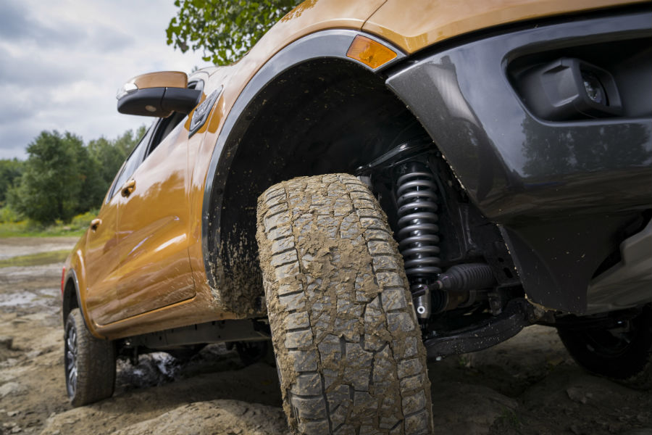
1. Give me the longest visible dimension of the black mirror housing at (159, 101). Report lengths in m. Return JSON.
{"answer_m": 0.27}
2. need width of the shock absorber shaft
Report lengths in m. Return JSON.
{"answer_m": 0.11}
3. Tell me the distance from the viewpoint to the black mirror housing at (159, 101). Report lengths in m. Return JSON.
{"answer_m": 1.93}
4. Need the closer of the shock absorber shaft and the fog light housing at (569, 90) to the camera. Return JSON.
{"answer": "fog light housing"}
